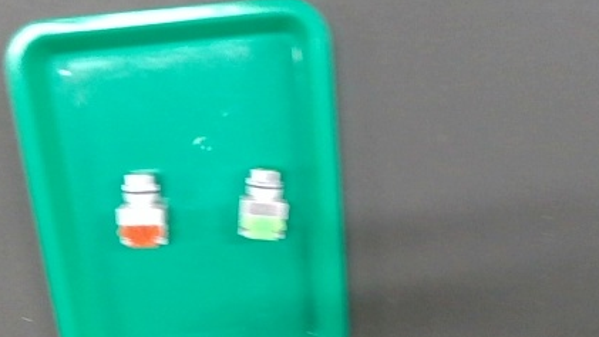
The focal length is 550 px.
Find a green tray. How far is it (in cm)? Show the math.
Location: (197, 95)
Edges: (35, 210), (339, 179)
Size in the image = sqrt((339 - 35)^2 + (210 - 179)^2) = 306 px
True size ≈ 26.6 cm
Distance = focal length * true size / size in the image = 550 * 26.6 / 306 = 47.8 cm
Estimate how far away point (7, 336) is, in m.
0.53
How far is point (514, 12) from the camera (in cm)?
47.5
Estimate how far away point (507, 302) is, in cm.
54.5
